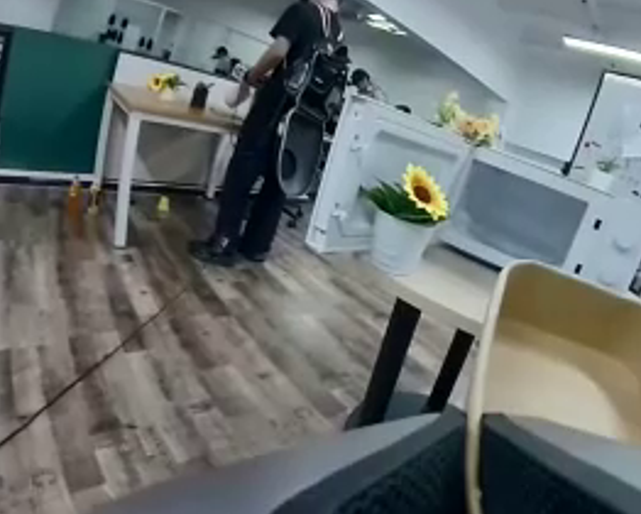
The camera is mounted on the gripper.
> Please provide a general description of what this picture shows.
The picture shows a tilted view of an indoor room with a wood-patterned floor, a person in dark clothing by a table, a white appliance with its door open, and several flower decorations.
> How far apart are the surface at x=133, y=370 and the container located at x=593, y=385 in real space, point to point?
144 centimeters
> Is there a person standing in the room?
Yes, a person in dark clothing is standing beside a table.
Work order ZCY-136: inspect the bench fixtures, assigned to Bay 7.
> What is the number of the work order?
ZCY-136
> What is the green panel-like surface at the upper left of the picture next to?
A table with white legs
